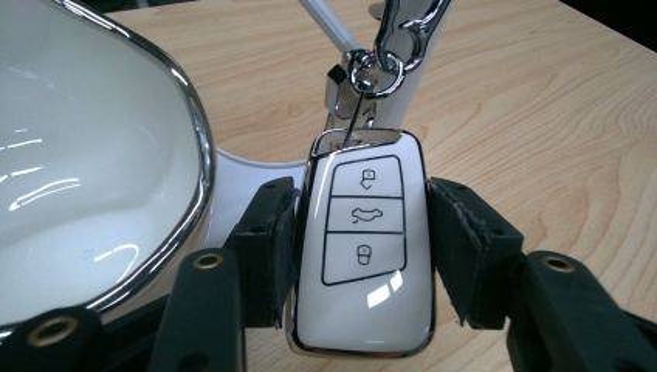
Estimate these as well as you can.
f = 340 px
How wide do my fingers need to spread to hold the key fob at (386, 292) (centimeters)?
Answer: 3.6 cm.
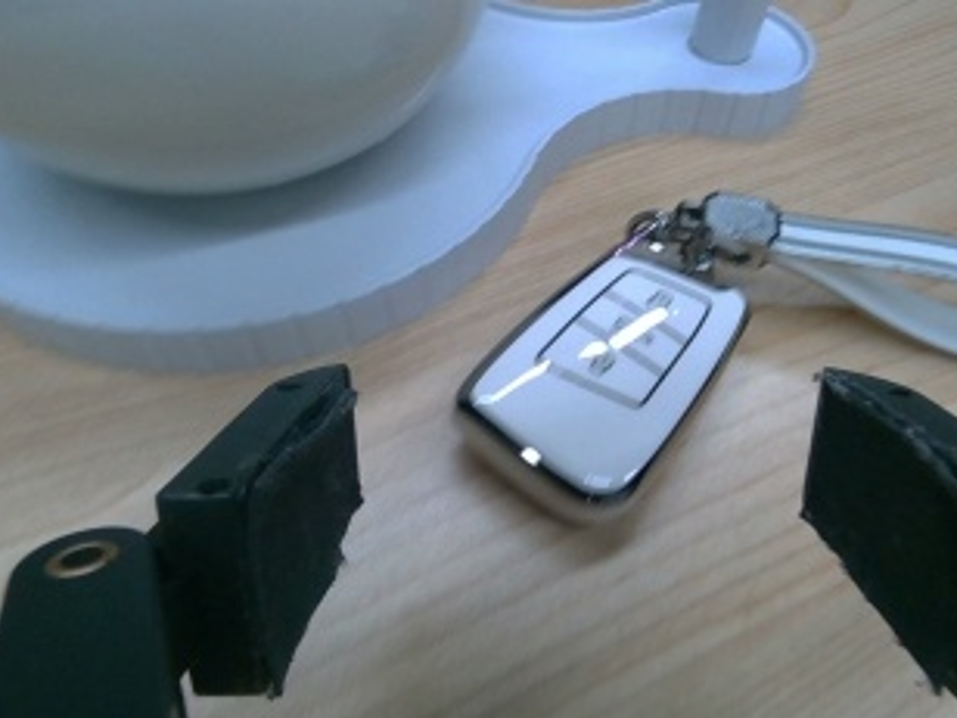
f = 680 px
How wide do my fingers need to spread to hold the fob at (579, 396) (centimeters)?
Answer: 3.7 cm.
